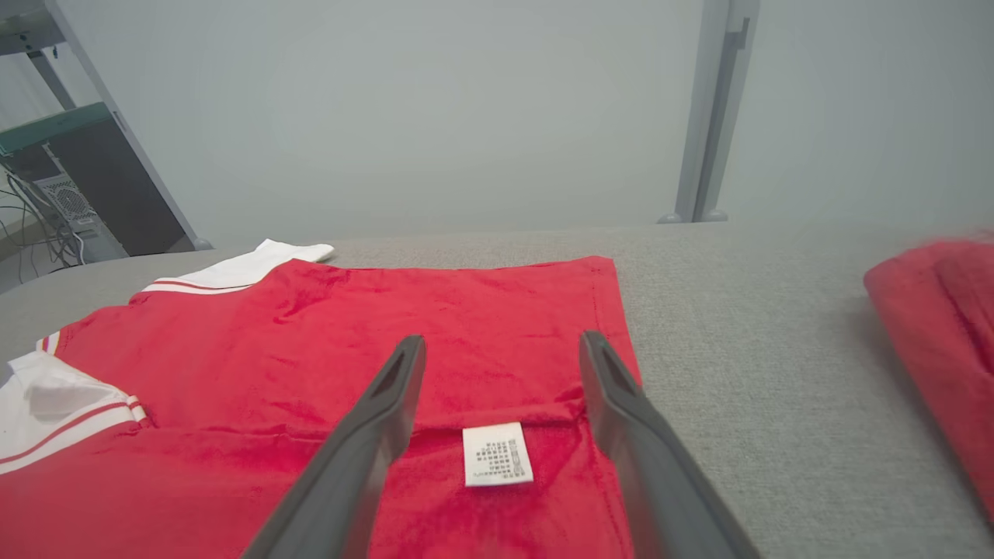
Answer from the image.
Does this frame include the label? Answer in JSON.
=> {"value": true}
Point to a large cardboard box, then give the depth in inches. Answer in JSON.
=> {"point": null, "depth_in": null}
